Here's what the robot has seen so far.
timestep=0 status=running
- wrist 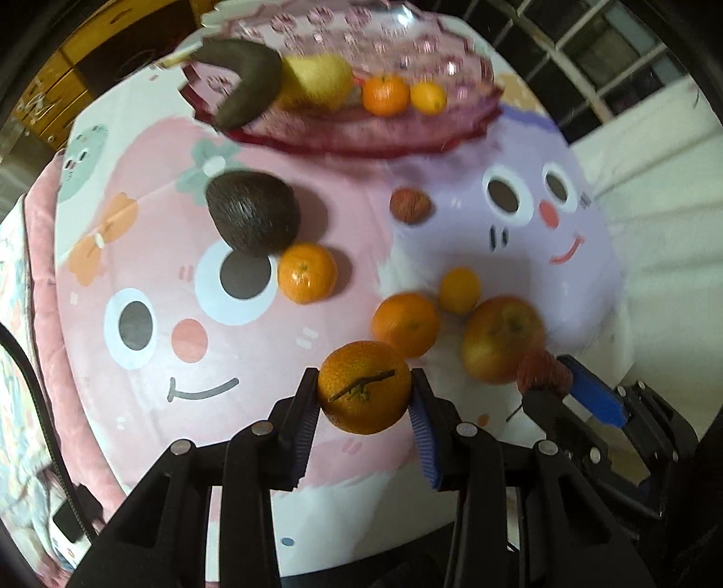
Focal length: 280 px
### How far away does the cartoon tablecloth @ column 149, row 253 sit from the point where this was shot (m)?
0.182 m

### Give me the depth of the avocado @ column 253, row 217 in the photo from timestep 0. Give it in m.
0.152 m

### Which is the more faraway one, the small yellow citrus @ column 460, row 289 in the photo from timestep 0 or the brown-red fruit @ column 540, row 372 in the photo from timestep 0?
the small yellow citrus

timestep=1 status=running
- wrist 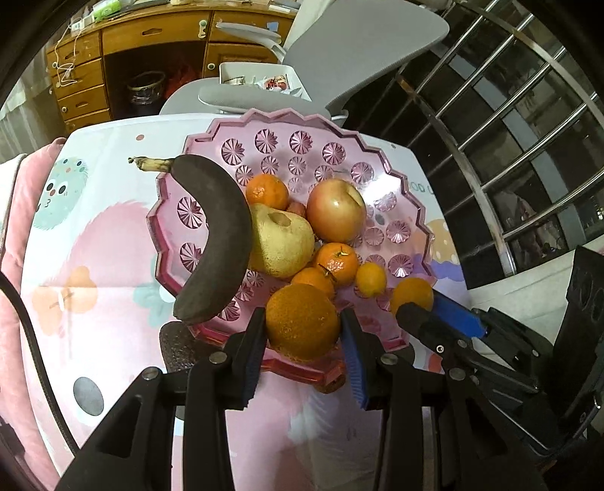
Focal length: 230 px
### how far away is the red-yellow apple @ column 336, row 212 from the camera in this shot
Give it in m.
0.210 m

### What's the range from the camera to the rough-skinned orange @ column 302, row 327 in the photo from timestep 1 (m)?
0.100 m

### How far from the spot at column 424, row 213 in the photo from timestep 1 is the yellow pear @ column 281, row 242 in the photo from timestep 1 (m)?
0.178 m

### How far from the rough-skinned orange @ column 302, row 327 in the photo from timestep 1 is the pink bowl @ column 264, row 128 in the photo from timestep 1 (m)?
0.221 m

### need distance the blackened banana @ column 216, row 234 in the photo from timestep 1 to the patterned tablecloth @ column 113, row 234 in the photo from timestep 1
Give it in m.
0.152 m

